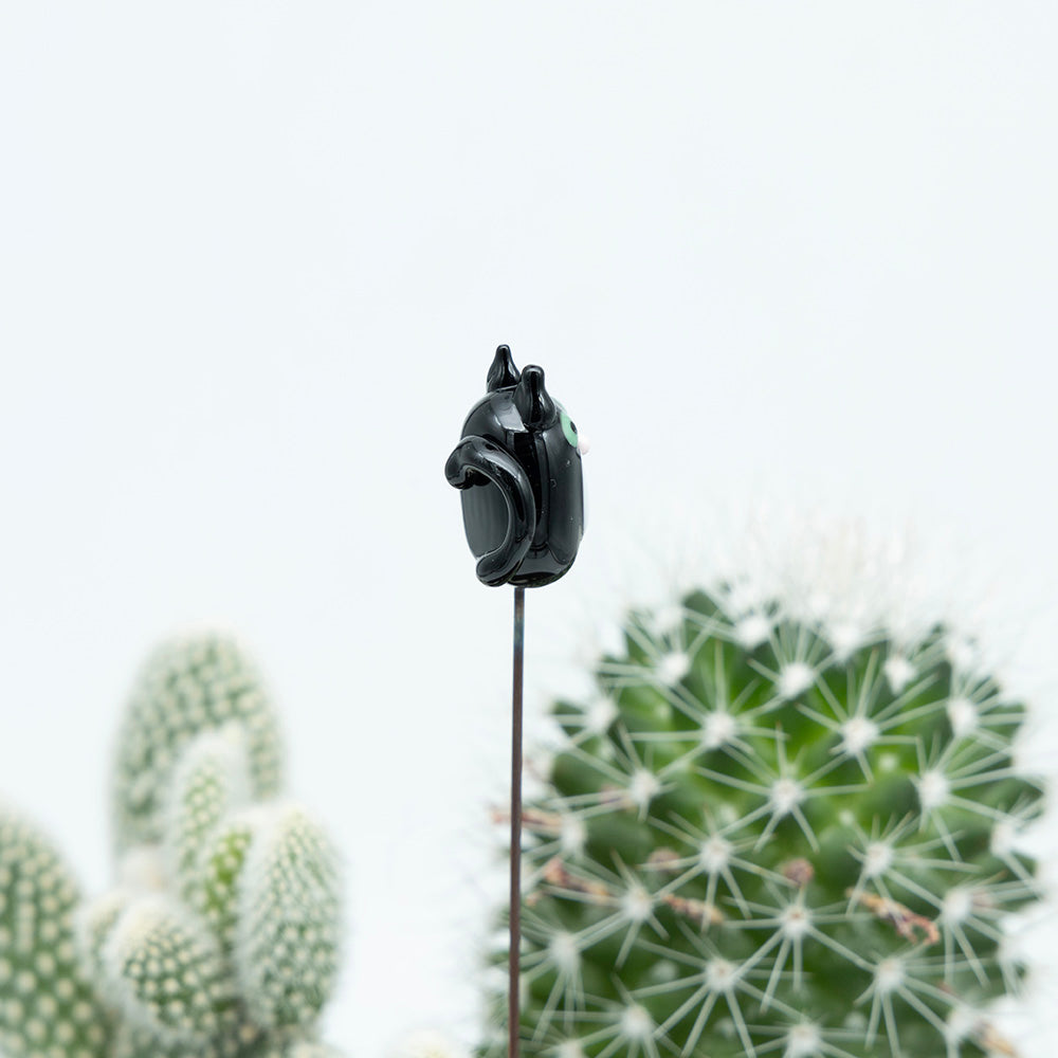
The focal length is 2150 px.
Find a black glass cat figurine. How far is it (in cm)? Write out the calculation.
Position in the image: (518, 478)
Endpoints: (508, 347), (527, 586)
Size in pixels = sqrt((527 - 508)^2 + (586 - 347)^2) = 240 px
Physical size: about 2.3 cm
Distance = focal length * physical size / size in pixels = 2150 * 2.3 / 240 = 20.6 cm
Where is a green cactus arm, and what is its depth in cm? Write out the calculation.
Position in the image: (288, 919)
Endpoints: (281, 1025), (292, 805)
Size in pixels = sqrt((292 - 281)^2 + (1025 - 805)^2) = 220 px
Physical size: about 2.3 cm
Distance = focal length * physical size / size in pixels = 2150 * 2.3 / 220 = 22.5 cm
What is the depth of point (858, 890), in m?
0.221
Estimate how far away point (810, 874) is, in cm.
22.2
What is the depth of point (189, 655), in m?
0.272
